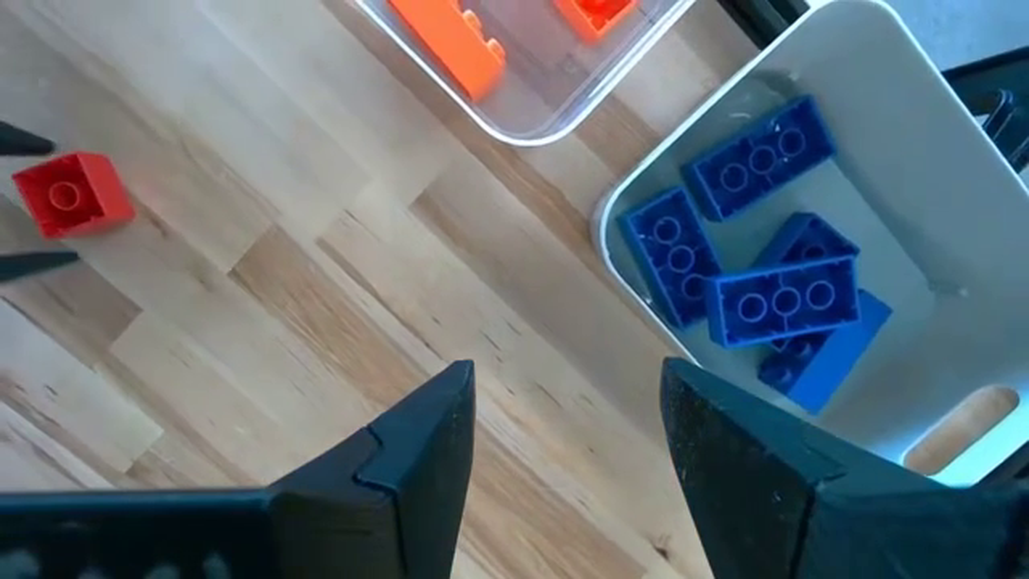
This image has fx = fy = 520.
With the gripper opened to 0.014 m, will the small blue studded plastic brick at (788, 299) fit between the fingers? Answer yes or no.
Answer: No
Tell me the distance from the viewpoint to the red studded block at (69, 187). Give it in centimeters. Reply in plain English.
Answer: The red studded block at (69, 187) sits 24.3 cm from the camera.
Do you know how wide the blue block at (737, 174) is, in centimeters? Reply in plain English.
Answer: From the image, the width of the blue block at (737, 174) is estimated at 3.5 cm.
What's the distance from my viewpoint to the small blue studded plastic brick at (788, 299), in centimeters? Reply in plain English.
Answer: The camera is separated from the small blue studded plastic brick at (788, 299) by 24.4 cm.
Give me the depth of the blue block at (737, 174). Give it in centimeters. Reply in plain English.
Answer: From the viewpoint of this photo, the blue block at (737, 174) is 25.7 cm away.
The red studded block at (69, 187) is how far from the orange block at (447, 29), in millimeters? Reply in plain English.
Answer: The Euclidean distance from the orange block at (447, 29) to the red studded block at (69, 187) measures 193 mm.
